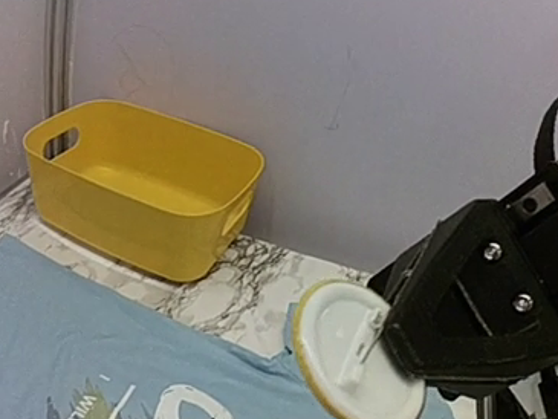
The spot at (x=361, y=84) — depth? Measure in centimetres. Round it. 65 centimetres.
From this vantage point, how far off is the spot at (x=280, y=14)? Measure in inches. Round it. 25 inches.
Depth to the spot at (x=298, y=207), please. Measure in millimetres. 773 millimetres.
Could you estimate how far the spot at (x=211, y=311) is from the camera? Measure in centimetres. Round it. 61 centimetres.
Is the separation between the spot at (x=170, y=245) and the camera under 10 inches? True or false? False.
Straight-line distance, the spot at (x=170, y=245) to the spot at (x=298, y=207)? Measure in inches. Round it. 9 inches.
